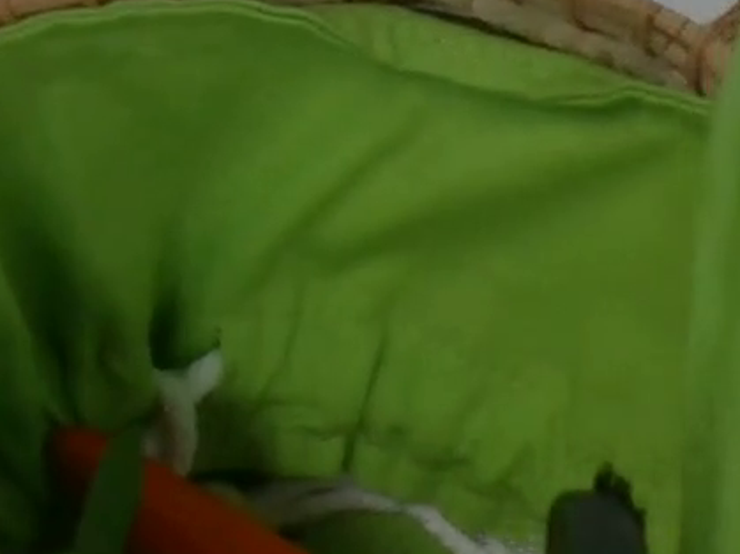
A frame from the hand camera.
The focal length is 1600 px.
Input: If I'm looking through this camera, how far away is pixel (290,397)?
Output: around 29.1 cm
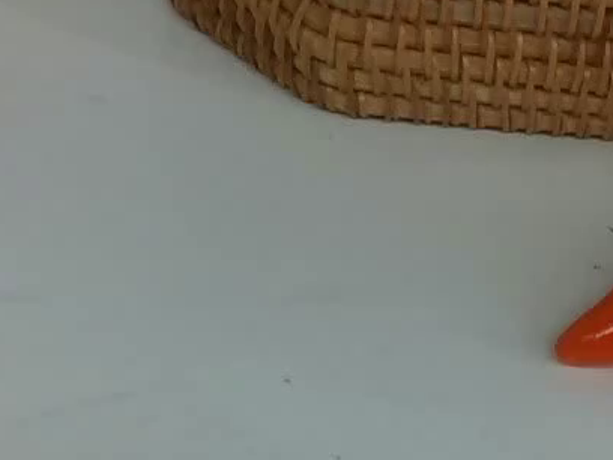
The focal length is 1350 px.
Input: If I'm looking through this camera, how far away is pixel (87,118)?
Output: around 31.3 cm
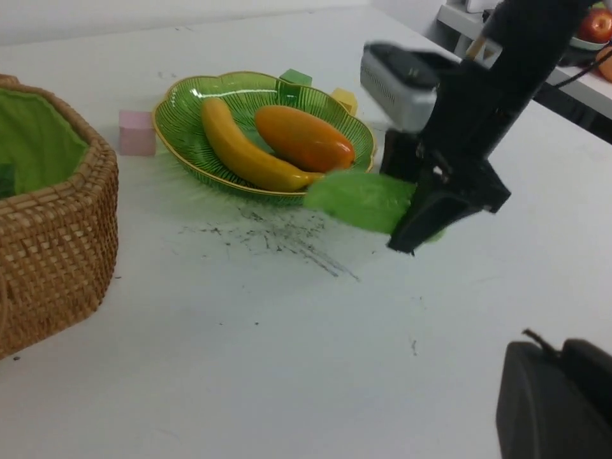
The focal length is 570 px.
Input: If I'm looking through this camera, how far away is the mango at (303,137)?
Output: around 61.6 cm
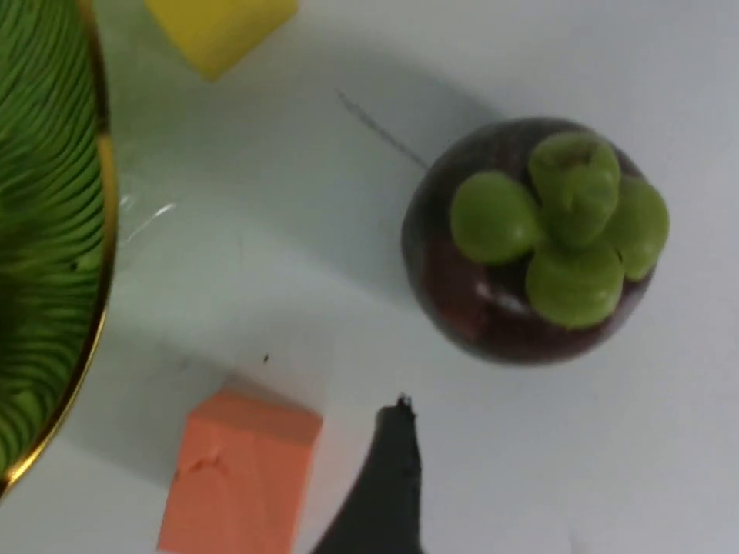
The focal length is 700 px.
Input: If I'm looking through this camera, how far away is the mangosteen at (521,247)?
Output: around 16.1 cm
